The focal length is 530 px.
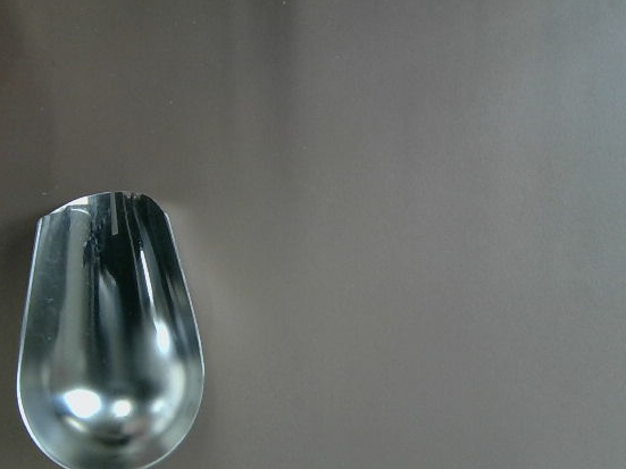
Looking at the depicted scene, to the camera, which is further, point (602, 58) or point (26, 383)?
point (602, 58)

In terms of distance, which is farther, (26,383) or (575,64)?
(575,64)

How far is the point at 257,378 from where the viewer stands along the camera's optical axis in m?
0.314

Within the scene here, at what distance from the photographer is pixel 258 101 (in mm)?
293

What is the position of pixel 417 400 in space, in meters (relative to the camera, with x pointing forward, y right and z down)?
(0.320, 0.063, 0.100)

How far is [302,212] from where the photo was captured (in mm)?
302

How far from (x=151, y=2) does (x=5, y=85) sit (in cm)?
9.4

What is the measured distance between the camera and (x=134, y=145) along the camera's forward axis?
0.963ft

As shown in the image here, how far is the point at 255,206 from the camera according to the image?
11.84 inches

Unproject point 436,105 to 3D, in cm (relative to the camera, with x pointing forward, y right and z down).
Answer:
(29.8, 7.0, -7.3)

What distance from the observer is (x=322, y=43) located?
29.1cm

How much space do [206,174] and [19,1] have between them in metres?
0.137

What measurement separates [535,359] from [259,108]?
221 mm

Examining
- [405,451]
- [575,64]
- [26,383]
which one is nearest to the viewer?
[26,383]

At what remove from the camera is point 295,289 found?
1.010ft

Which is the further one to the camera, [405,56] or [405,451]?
[405,451]

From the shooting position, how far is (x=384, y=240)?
306mm

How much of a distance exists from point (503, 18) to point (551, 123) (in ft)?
0.211

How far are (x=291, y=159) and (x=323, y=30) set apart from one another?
0.240 ft

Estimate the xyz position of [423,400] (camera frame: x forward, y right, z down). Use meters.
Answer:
(0.320, 0.067, 0.100)

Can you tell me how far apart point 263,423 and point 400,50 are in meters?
0.232

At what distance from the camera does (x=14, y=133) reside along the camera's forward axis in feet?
0.951

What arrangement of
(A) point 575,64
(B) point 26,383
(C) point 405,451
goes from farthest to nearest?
1. (C) point 405,451
2. (A) point 575,64
3. (B) point 26,383
